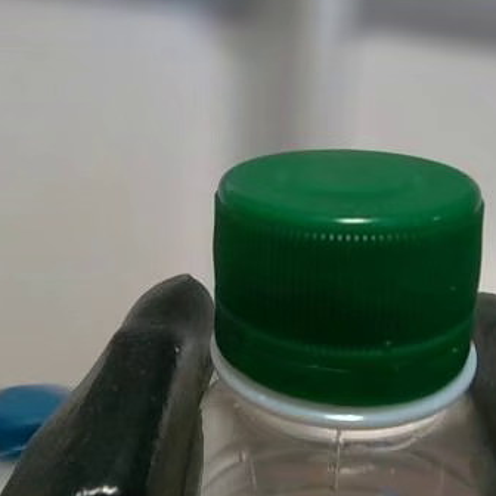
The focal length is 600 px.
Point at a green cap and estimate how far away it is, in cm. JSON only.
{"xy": [347, 250], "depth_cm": 5.9}
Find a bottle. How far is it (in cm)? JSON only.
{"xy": [360, 341], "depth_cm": 6.2}
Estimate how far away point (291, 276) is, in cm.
6.2
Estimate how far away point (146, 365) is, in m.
0.07
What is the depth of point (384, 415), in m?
0.07
